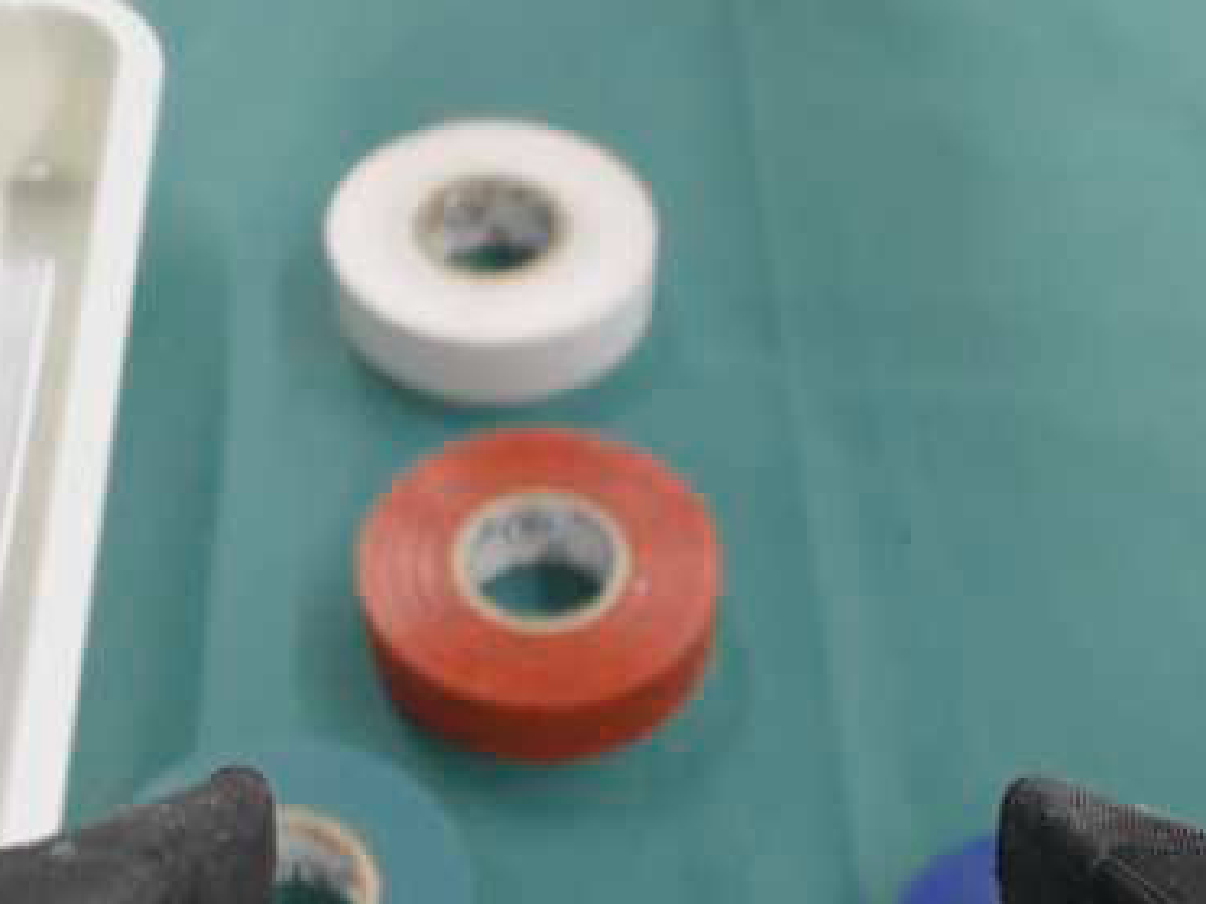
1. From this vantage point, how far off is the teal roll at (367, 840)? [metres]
The camera is 0.37 m from the teal roll at (367, 840).
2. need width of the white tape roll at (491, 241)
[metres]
That'd be about 0.07 m.
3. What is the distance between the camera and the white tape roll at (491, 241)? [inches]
Looks like 19 in.
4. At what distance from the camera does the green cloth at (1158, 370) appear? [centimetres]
48 cm from the camera.
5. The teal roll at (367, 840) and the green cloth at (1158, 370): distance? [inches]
Roughly 9 in.
